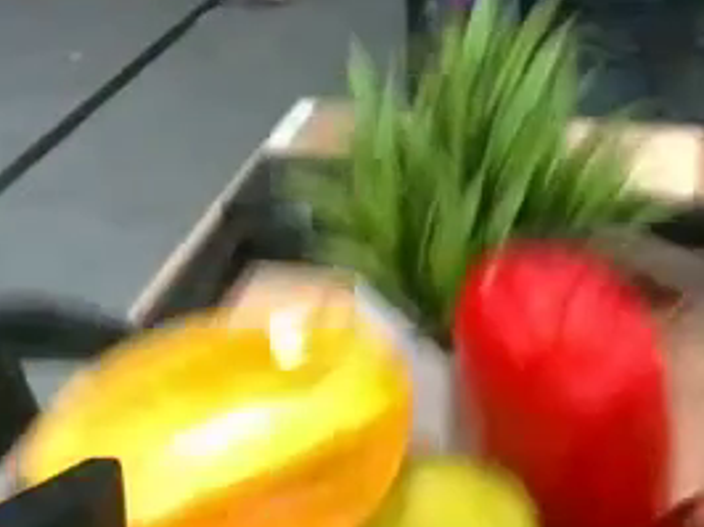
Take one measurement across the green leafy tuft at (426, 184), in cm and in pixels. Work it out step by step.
Physical size ≈ 9.3 cm
Endpoints: (314, 238), (576, 113)
Apparent size = √((576 - 314)² + (238 - 113)²) = 290 px
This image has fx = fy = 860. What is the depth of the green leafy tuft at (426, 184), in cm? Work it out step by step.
Depth = focal length × physical size / apparent size = 860 × 9.3 / 290 = 27.6 cm
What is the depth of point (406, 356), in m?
0.299
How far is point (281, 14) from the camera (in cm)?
302.5
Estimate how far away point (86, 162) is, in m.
2.320
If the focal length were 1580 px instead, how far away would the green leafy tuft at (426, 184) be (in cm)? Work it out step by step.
Depth = focal length × physical size / apparent size = 1580 × 9.3 / 290 = 50.7 cm
